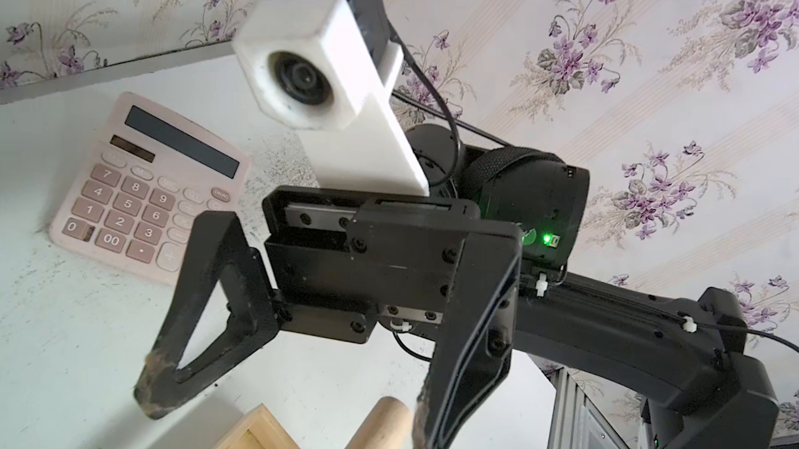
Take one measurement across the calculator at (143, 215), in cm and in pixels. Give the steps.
True span ≈ 14.7 cm
Edge pixels: (116, 266), (193, 123)
Span in pixels = √((193 − 116)² + (266 − 123)²) = 162 px
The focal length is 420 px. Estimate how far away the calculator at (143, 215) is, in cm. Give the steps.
Distance from the camera = focal length × true span / span in pixels = 420 × 14.7 / 162 = 38.1 cm
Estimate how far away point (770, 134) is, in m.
0.52
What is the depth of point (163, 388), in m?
0.15
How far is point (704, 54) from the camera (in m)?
0.50
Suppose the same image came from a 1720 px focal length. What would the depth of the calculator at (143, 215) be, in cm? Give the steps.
Distance from the camera = focal length × true span / span in pixels = 1720 × 14.7 / 162 = 156.1 cm
